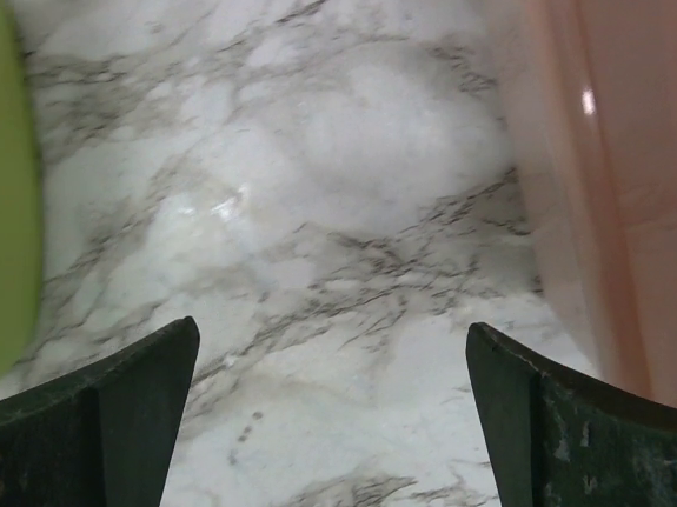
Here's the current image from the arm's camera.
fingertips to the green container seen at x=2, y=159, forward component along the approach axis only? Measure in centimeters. approximately 9.3 centimeters
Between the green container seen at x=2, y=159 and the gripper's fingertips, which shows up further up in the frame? the green container seen at x=2, y=159
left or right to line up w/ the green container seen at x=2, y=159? left
